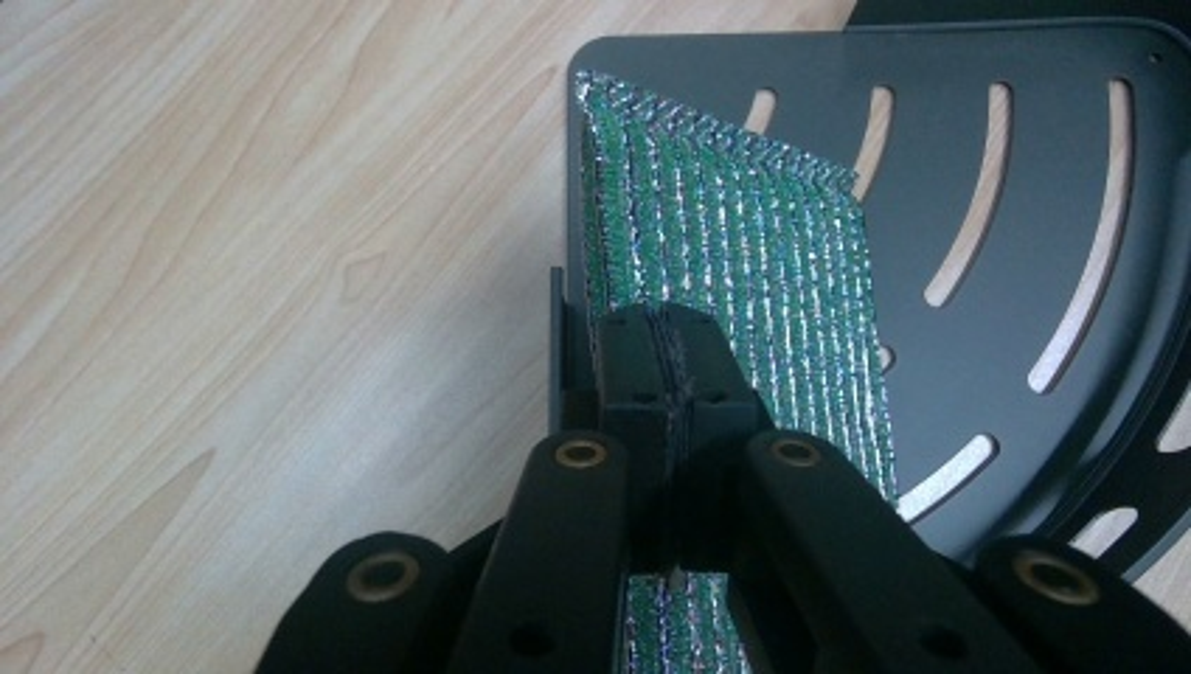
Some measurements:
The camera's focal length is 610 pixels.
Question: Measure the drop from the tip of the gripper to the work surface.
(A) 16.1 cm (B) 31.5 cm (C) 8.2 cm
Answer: C

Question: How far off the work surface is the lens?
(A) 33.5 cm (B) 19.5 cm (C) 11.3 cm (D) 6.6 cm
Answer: B

